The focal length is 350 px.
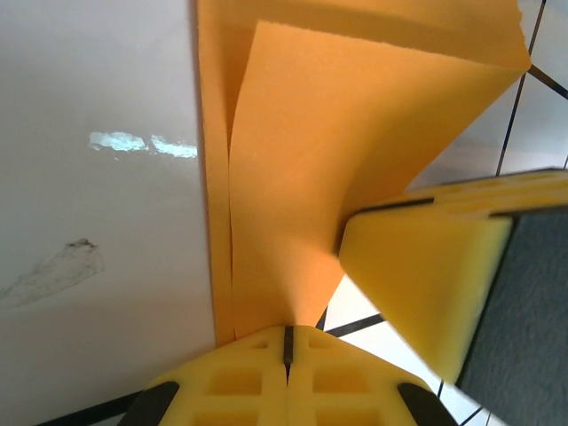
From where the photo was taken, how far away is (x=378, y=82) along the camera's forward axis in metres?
0.079

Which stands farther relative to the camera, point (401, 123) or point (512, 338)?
point (401, 123)

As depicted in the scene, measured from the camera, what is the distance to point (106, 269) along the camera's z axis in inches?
2.42

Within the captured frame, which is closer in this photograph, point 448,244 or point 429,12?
point 448,244

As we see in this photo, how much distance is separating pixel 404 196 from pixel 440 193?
0.035 feet

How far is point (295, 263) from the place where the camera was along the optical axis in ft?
0.290

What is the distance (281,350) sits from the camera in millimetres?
76

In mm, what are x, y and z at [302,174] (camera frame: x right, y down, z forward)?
(5, -9, 80)

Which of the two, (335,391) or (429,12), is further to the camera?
(429,12)

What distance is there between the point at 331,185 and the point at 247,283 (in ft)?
0.102

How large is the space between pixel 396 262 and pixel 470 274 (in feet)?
0.055

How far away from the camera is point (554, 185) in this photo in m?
0.085

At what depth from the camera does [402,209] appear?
0.087 m

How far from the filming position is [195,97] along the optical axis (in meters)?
0.064

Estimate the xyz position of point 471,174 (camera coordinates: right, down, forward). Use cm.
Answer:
(7.6, -1.6, 14.0)

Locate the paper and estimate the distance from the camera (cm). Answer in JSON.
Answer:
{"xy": [355, 133], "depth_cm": 8.4}

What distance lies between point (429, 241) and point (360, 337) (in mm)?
60

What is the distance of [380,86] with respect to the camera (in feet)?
0.261
